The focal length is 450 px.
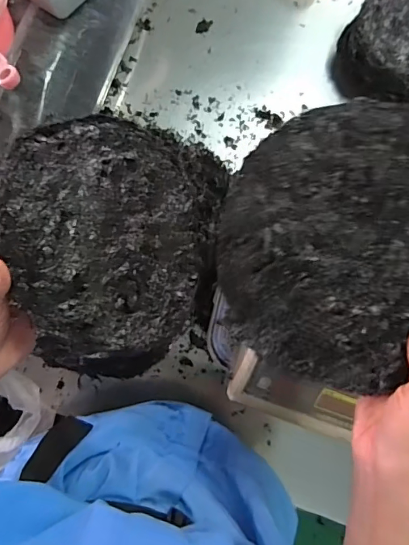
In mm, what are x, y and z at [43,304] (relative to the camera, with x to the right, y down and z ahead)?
(-124, 24, 340)

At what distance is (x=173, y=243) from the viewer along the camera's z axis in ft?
1.415

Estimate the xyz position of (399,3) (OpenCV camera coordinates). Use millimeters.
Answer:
(330, -462, 785)

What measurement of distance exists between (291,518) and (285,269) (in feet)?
1.157

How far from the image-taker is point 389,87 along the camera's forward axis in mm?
801

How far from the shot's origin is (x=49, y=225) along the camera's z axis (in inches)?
13.59

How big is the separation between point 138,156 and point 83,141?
57 mm

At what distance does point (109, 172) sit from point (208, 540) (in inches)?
11.28

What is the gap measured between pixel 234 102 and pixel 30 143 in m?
0.559

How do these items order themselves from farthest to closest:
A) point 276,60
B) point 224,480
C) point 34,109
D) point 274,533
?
point 276,60
point 34,109
point 224,480
point 274,533

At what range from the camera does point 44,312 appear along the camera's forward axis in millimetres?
341

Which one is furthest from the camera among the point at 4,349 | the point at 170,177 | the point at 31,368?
the point at 31,368

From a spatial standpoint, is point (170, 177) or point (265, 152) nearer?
point (265, 152)

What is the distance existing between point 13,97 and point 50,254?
1.324ft

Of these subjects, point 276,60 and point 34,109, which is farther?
point 276,60

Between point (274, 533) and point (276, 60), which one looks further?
point (276, 60)

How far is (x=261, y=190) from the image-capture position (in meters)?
0.341

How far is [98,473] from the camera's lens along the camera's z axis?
43.7cm

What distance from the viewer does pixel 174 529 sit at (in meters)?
0.293

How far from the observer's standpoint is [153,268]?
40.9 cm

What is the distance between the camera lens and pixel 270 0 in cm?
85.8

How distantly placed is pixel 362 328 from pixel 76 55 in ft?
1.925

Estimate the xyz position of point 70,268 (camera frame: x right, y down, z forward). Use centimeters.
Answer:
(-10.7, -0.4, 35.2)
